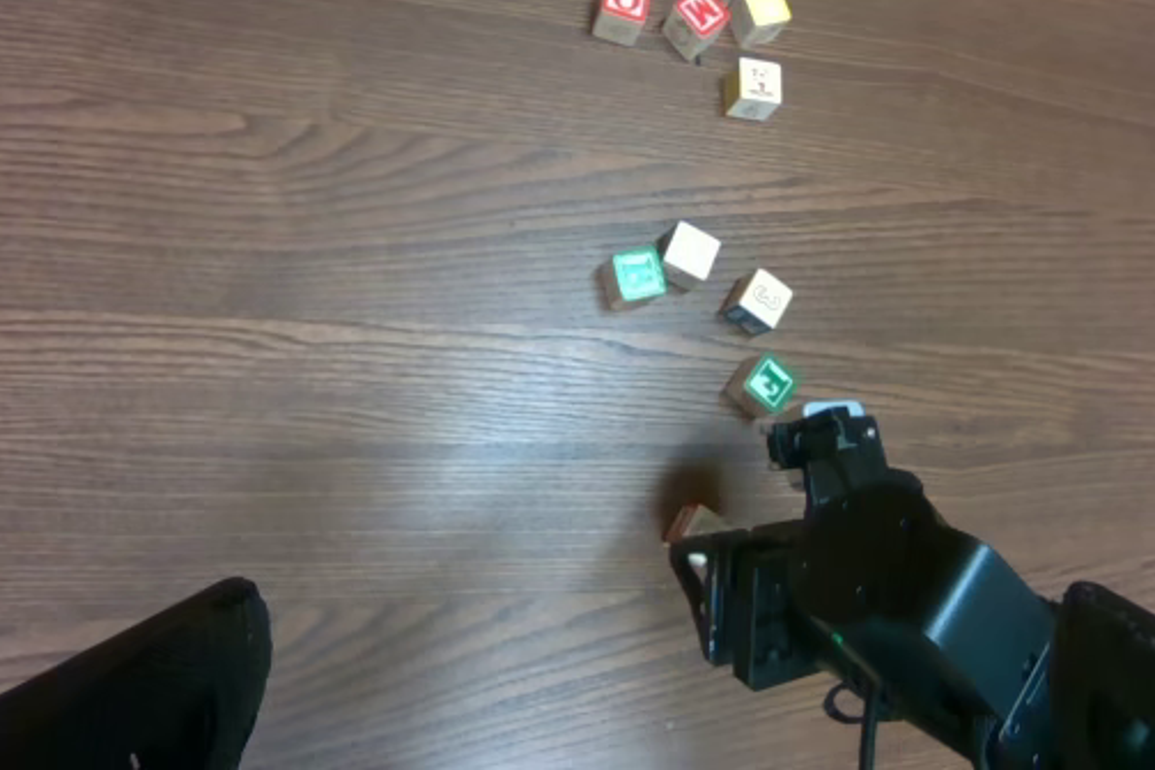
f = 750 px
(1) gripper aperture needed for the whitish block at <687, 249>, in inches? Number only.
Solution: 1.4
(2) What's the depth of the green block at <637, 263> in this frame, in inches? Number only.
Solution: 18.2
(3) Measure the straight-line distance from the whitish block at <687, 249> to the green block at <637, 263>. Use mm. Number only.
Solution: 35
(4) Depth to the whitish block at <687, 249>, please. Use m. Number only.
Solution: 0.474
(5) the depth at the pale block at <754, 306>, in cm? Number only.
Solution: 48.3
